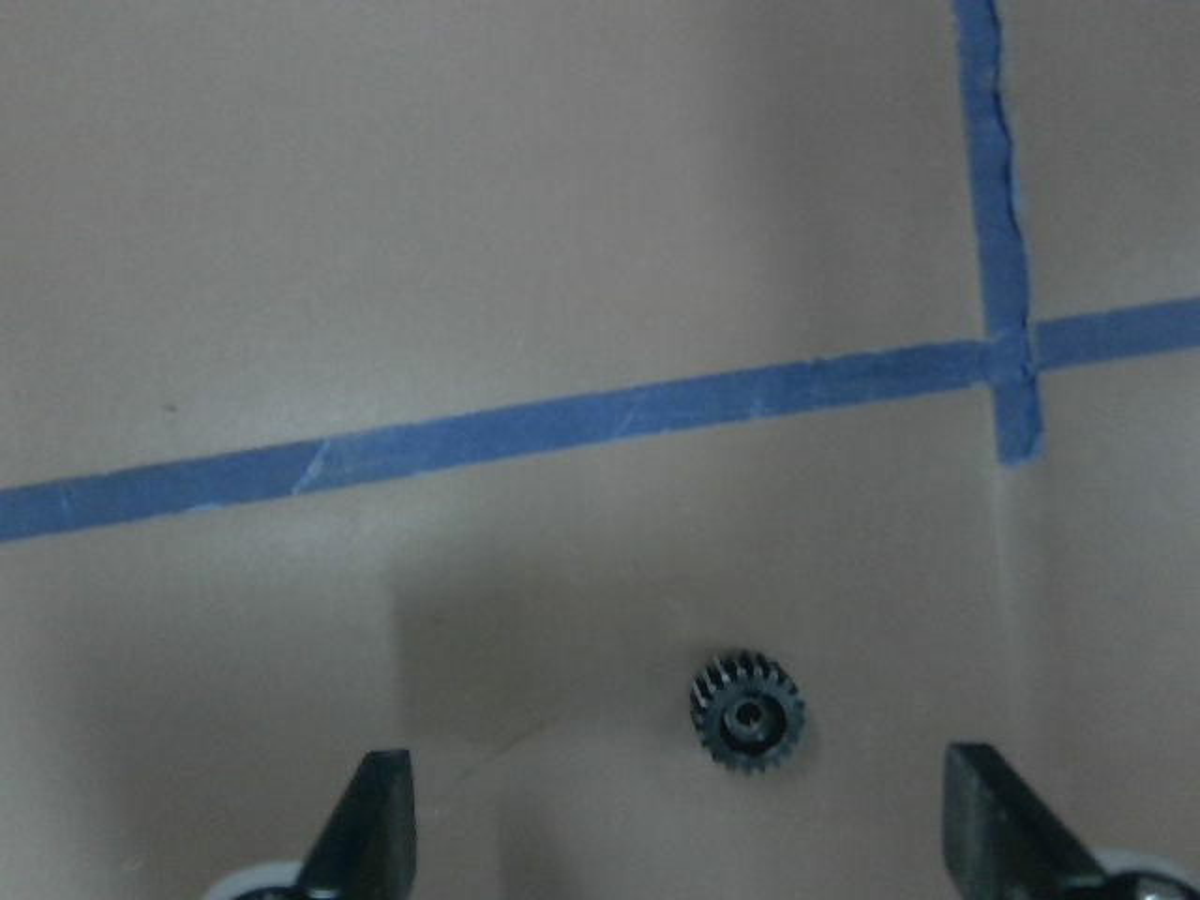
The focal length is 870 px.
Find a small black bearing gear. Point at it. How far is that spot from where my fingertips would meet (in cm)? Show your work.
Where the fingertips would meet: at (672, 765), depth ≈ 16.0 cm
Small black bearing gear: at (747, 707), depth ≈ 17.6 cm
Ahead = object depth - fingertip depth = 17.6 - 16.0 = 1.6 cm
Right of the fingertips ≈ 1.6 cm
Down from the fingertips ≈ -0.6 cm
Total distance = sqrt(ahead^2 + right^2 + down^2) = sqrt(1.6^2 + 1.6^2 + (-0.6)^2) = 2.3 cm
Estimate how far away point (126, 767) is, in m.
0.17
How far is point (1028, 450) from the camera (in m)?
0.18
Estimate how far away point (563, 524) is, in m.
0.17
